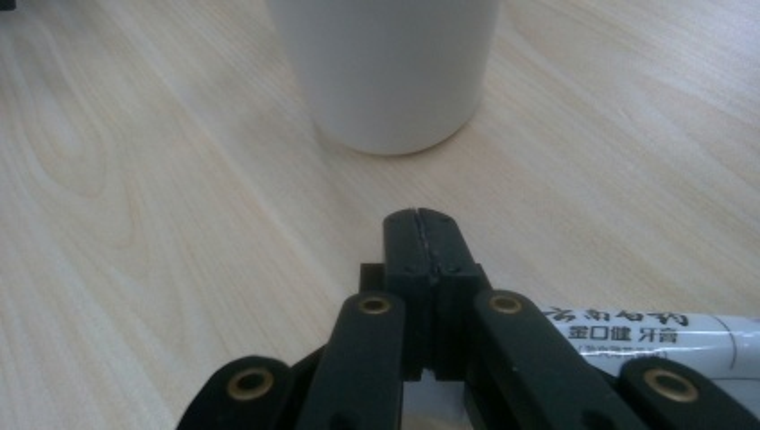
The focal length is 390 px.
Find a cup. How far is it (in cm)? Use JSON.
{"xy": [389, 56], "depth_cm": 10.3}
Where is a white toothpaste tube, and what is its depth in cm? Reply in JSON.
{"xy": [710, 343], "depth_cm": 7.6}
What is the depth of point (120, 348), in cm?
12.9
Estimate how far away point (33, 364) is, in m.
0.130
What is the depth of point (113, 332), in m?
0.131
